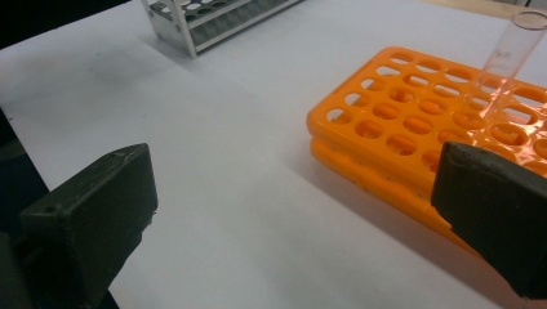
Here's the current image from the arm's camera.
farther from lens, the orange rack @ <401, 129> or pixel <256, 59>	pixel <256, 59>
pixel <394, 108> distance from lens	0.193 metres
camera depth of pixel <397, 204>	0.181 metres
distance between the orange rack @ <401, 129> and pixel <397, 204>	0.048 metres
estimated depth of pixel <244, 296>	0.168 metres
3D distance between pixel <16, 85> and pixel <256, 59>	0.312 metres
pixel <213, 206> farther than pixel <427, 192> by	0.056 metres
camera-to-pixel <16, 85> distance	0.359 metres
